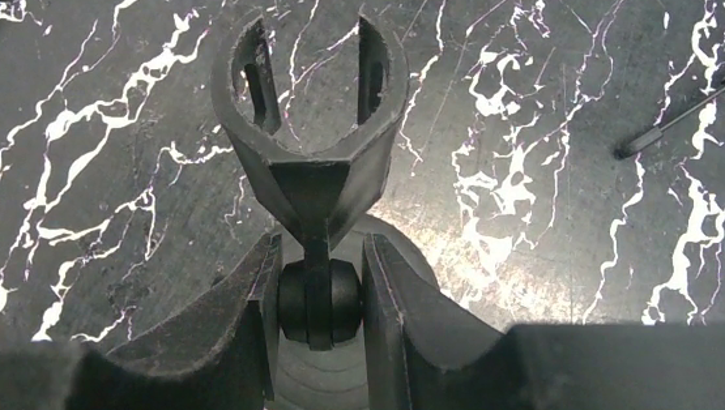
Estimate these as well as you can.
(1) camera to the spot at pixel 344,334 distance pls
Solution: 133 mm.
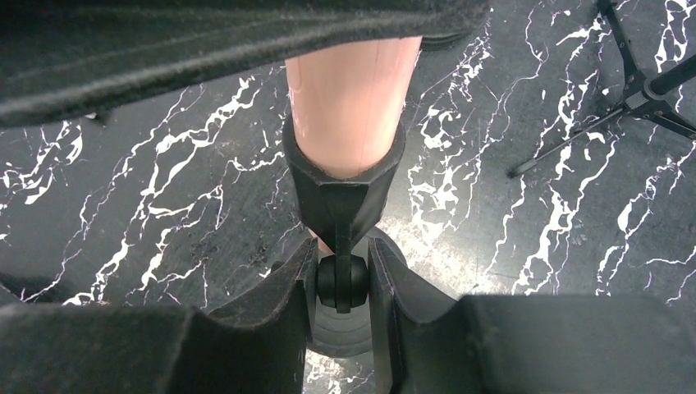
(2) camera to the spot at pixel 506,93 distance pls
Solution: 341 mm.
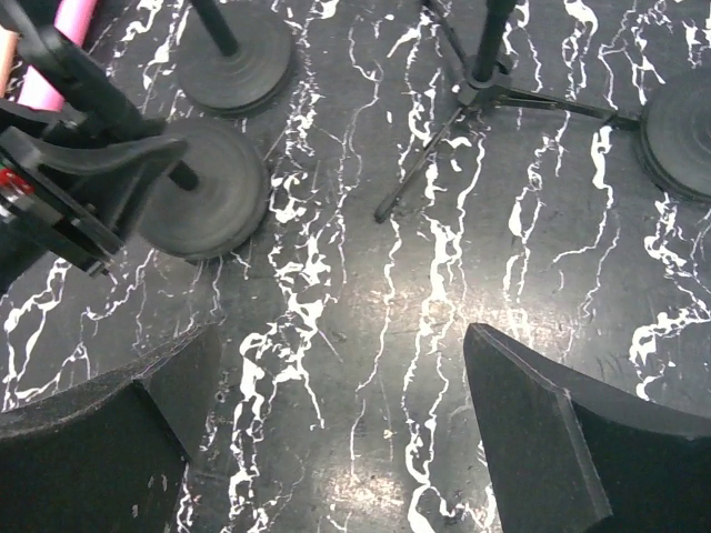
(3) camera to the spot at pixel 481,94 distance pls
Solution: 355 mm.
